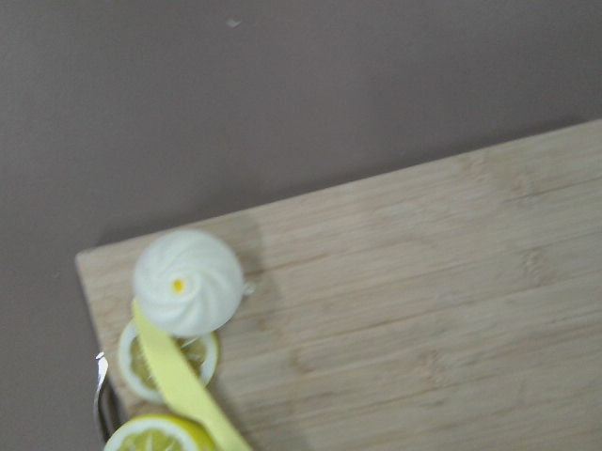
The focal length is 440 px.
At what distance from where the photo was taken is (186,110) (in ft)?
0.913

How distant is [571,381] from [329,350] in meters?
0.140

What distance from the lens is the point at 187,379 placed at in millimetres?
249

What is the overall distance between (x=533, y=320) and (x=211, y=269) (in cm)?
18.5

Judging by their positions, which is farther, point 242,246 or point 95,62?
point 95,62

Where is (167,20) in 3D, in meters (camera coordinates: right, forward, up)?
(-0.086, 0.280, 0.133)

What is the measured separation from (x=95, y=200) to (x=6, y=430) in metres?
0.159

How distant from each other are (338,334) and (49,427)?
195 millimetres

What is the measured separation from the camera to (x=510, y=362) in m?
0.251

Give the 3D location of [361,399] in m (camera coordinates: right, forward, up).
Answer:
(0.035, 0.253, -0.100)

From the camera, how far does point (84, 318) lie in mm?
278

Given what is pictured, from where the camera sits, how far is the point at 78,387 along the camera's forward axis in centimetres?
27.7

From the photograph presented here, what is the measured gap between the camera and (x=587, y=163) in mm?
251

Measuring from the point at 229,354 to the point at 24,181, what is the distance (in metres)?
0.173

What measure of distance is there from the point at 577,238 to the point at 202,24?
0.261 meters

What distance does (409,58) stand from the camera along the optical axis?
0.272m

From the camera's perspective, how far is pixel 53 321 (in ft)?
0.916

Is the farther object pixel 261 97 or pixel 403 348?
pixel 261 97

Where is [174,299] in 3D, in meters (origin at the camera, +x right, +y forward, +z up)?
(-0.064, 0.220, -0.036)

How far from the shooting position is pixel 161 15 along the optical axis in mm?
280
